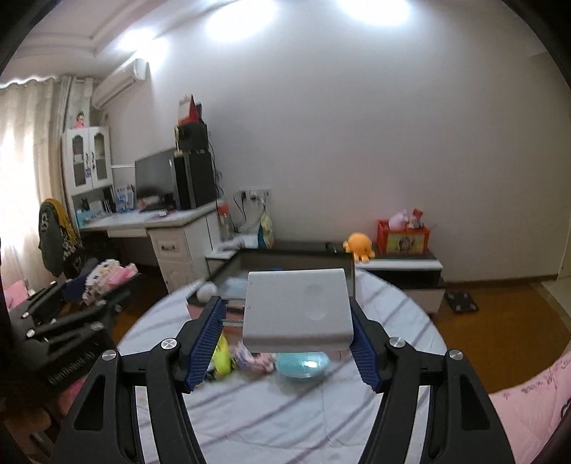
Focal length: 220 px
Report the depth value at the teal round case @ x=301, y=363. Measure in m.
0.247
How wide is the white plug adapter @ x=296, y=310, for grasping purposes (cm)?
4.8
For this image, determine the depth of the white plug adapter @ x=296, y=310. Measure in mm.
95
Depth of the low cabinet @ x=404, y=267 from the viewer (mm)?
1072
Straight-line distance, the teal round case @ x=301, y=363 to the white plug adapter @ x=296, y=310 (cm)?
19.5
